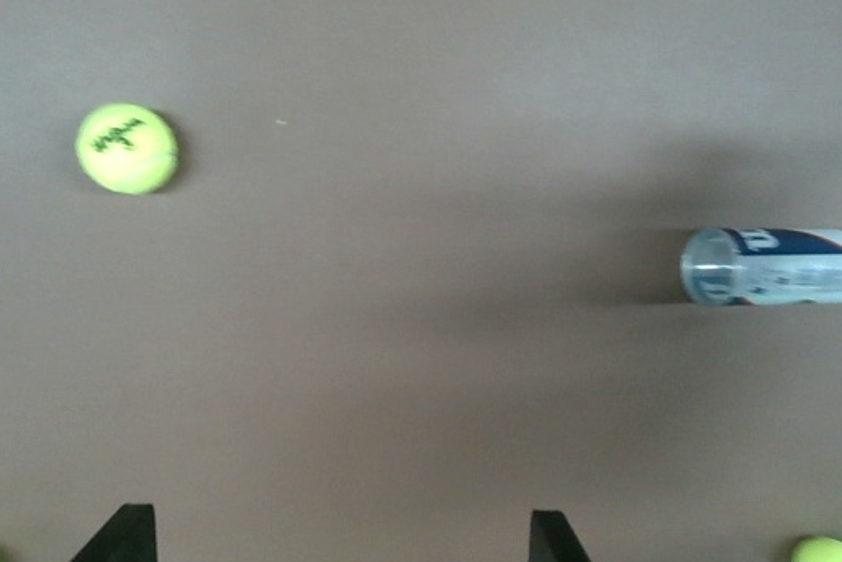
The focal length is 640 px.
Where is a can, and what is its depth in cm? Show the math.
Pixel: (796, 267)
Edge pixels: (791, 230), (791, 303)
Span in the image = 303 - 230 = 73 px
Actual span ~ 6.4 cm
Depth = focal length * actual span / span in the image = 640 * 6.4 / 73 = 56.1 cm
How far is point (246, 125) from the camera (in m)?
0.535
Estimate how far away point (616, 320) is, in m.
0.642
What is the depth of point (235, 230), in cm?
55.5
